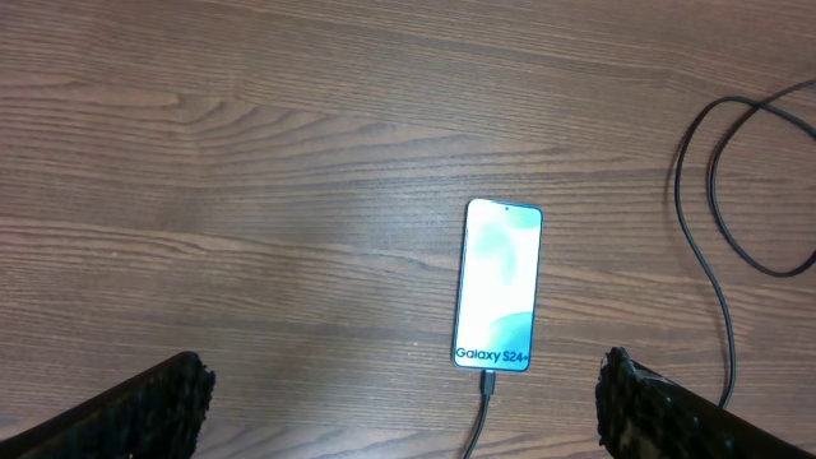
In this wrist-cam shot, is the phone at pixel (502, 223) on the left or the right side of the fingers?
right

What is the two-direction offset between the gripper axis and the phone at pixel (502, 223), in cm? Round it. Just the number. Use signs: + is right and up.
9, -10

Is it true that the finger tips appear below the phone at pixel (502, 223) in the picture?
yes

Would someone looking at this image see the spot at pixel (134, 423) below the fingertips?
yes

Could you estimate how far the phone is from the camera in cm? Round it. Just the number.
40

